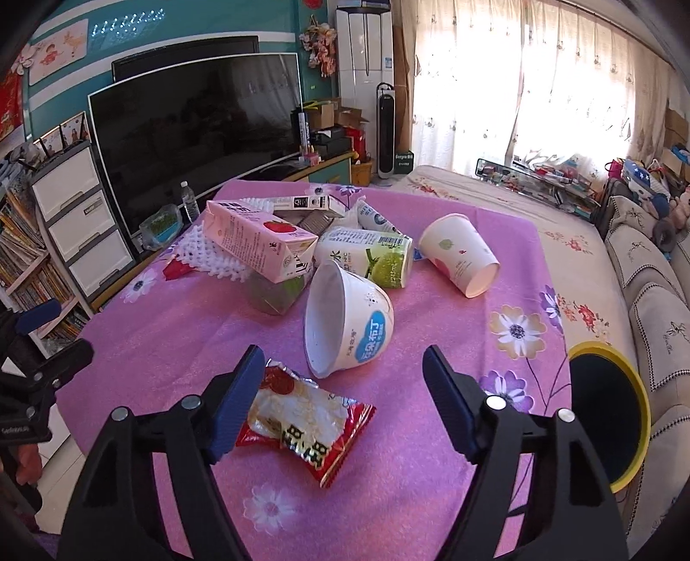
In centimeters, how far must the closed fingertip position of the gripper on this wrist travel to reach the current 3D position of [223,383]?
6.5

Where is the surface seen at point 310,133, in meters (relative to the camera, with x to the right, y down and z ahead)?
(-0.243, -1.128, 1.775)

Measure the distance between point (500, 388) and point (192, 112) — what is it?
171.4cm

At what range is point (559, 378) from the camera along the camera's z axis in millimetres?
187

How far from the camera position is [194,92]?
1.035 meters

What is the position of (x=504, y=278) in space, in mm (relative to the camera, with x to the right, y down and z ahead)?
(206, -5, 293)

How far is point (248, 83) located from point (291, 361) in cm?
180.5

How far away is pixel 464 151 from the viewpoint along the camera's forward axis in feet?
7.355

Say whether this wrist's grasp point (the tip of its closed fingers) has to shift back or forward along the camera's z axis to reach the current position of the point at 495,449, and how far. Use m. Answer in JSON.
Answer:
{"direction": "back", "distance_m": 0.081}

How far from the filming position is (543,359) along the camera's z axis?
20.5 centimetres

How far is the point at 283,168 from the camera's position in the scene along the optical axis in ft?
5.422

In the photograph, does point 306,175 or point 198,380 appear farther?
point 306,175

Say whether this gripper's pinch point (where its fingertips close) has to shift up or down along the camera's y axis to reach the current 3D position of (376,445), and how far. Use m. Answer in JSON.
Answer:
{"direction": "down", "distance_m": 0.085}

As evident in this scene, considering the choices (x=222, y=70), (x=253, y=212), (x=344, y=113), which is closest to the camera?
(x=253, y=212)

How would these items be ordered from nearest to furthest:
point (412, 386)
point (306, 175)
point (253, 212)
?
point (412, 386) → point (253, 212) → point (306, 175)

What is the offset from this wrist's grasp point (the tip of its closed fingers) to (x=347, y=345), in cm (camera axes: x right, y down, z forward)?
(0.2, 0.5, 4.4)

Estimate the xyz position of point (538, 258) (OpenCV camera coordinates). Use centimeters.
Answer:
(28.1, -3.4, 30.3)

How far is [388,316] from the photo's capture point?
0.638 ft

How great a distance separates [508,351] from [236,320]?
284 mm

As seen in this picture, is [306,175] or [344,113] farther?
[344,113]

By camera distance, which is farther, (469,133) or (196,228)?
(469,133)

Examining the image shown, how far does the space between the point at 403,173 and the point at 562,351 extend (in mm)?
2533

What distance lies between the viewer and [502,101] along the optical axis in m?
1.720

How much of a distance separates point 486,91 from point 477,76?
173 millimetres

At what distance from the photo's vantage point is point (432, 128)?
2.270 meters

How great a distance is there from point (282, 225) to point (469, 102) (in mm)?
2704

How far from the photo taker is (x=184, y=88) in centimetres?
96.8
